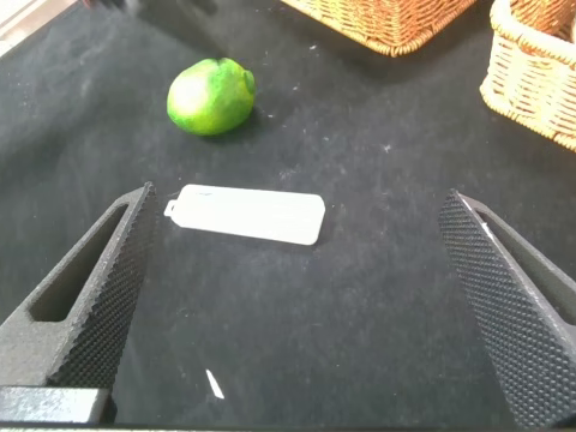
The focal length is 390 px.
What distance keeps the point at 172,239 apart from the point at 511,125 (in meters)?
0.274

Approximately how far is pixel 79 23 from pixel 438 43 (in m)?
0.545

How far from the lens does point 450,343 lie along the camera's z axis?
22.5cm

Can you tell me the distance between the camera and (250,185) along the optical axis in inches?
13.00

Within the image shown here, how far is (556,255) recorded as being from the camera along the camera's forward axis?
9.12 inches

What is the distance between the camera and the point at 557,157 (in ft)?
0.855

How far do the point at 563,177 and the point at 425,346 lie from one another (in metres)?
0.140

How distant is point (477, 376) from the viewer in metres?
0.214

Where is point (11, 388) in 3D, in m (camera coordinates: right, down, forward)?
(-0.047, 0.030, 0.064)

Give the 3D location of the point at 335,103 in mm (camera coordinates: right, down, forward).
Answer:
(41, -99, 348)

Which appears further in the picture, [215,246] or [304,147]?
[304,147]

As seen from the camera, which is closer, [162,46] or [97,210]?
[97,210]

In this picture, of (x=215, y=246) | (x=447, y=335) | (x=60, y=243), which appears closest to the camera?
(x=447, y=335)

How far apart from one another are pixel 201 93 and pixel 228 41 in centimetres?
15.6

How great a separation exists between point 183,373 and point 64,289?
19.9cm

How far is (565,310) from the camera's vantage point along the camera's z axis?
90 mm

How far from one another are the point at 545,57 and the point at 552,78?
0.049ft

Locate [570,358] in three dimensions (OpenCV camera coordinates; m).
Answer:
(0.053, 0.027, 0.075)

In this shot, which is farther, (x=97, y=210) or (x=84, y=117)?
(x=84, y=117)

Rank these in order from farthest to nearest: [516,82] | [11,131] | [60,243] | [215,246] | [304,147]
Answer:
[11,131] > [60,243] > [304,147] > [215,246] > [516,82]

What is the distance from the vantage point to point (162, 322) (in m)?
0.289

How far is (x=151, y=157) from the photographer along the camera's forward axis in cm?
38.7

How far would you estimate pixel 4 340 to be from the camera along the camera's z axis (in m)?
0.073
